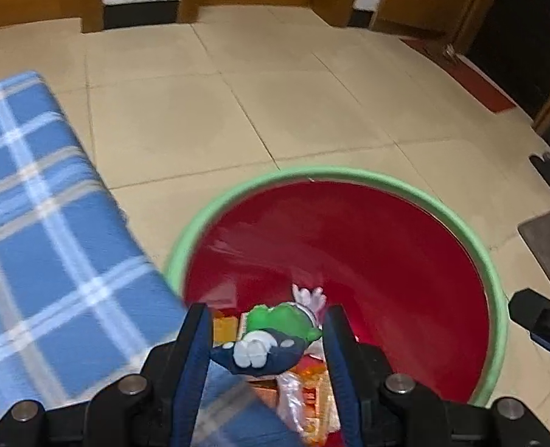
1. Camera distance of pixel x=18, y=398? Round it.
Depth: 13 cm.
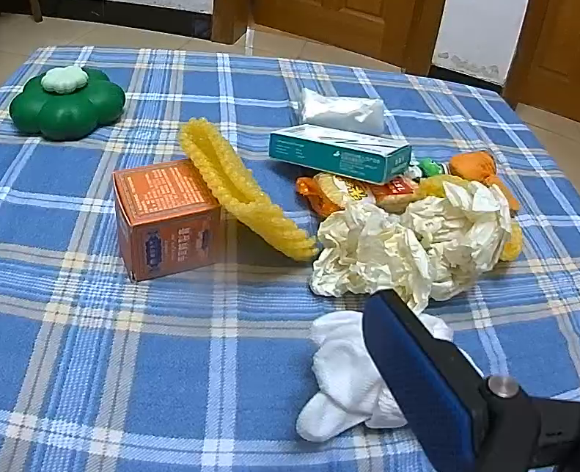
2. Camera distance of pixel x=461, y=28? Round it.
Depth: 163 cm.
